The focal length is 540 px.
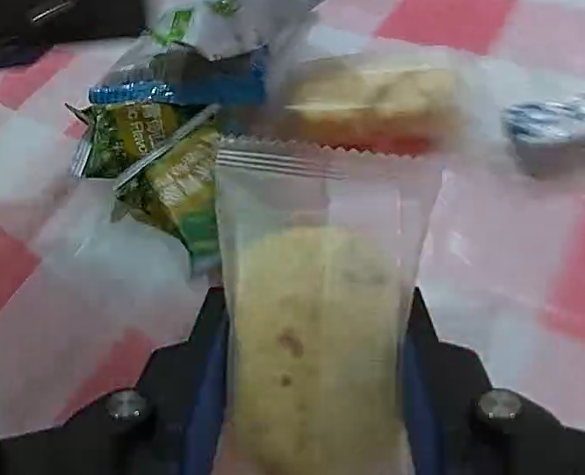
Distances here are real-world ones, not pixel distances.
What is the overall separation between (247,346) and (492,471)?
0.054m

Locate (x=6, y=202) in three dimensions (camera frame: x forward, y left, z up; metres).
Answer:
(0.226, 0.133, 0.013)

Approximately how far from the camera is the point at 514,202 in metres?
0.160

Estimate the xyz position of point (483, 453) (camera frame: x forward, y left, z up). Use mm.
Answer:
(73, -28, -33)

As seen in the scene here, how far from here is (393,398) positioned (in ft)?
0.328

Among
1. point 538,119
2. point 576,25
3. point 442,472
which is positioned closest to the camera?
point 442,472

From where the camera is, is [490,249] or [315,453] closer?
[315,453]

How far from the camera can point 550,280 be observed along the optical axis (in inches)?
5.58

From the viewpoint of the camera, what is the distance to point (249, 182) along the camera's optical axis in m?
0.116

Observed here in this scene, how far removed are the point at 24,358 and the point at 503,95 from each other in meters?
0.201

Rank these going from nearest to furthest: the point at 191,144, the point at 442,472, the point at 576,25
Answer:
the point at 442,472
the point at 191,144
the point at 576,25

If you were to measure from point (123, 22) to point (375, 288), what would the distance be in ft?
0.321

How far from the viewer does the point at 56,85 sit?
0.279 metres

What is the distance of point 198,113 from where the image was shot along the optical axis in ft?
0.650

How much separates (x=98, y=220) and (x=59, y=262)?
2.3 centimetres

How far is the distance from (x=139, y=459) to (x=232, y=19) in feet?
0.470

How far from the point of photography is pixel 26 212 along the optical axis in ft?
0.713

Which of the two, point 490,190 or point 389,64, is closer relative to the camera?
point 490,190

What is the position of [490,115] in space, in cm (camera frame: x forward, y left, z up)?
(18.6, -7.3, 4.4)

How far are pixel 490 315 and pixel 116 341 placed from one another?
4.50 inches

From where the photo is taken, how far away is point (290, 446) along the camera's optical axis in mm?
100

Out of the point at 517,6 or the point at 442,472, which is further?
the point at 517,6

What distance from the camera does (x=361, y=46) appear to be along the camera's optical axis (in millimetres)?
230
